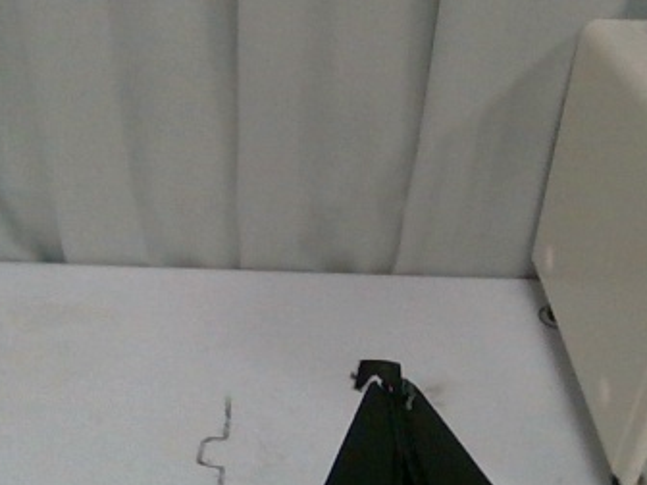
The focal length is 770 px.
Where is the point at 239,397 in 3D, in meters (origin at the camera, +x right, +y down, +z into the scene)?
(-0.052, 0.096, 0.477)

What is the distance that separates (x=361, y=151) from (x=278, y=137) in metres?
0.056

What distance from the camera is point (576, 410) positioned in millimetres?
466

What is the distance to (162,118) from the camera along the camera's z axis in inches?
19.78

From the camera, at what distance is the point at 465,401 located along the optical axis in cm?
47.7

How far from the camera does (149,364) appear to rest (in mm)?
495

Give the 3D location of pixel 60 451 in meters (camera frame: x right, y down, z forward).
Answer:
(-0.151, 0.120, 0.439)

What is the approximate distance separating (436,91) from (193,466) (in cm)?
26.9

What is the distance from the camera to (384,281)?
1.868ft

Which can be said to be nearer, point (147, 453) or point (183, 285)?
point (147, 453)

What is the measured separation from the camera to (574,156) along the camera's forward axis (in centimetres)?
46.4

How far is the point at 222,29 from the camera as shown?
46.9 cm

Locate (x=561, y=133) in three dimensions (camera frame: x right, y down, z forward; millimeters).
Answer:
(149, -68, 484)

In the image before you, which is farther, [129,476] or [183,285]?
[183,285]

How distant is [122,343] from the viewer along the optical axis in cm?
50.9

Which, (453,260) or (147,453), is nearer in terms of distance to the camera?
(147,453)

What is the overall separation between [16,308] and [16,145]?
11.4cm

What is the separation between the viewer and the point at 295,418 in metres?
0.465

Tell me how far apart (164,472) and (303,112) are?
0.771 ft

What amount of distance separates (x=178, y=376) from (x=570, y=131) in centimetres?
28.8

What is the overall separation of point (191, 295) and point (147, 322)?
0.129 ft
